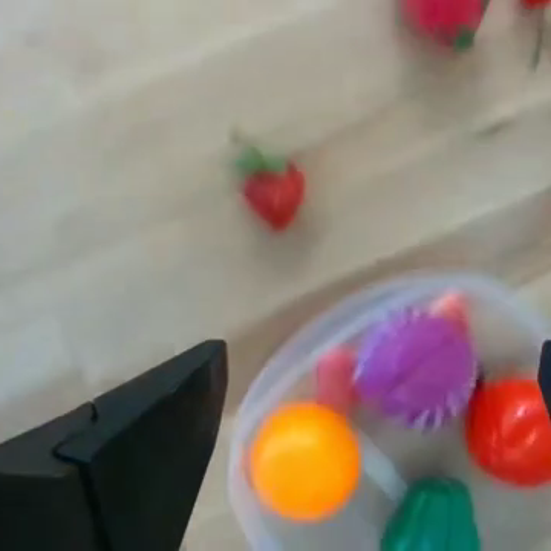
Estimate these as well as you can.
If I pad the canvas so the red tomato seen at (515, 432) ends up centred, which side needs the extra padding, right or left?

right

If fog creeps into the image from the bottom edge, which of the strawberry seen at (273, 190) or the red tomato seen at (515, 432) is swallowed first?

the red tomato

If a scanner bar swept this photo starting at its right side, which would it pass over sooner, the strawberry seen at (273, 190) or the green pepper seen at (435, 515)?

the green pepper

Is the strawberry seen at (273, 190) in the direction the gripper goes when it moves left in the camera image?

yes

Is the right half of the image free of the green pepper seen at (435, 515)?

no

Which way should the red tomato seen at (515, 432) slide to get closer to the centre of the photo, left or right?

left

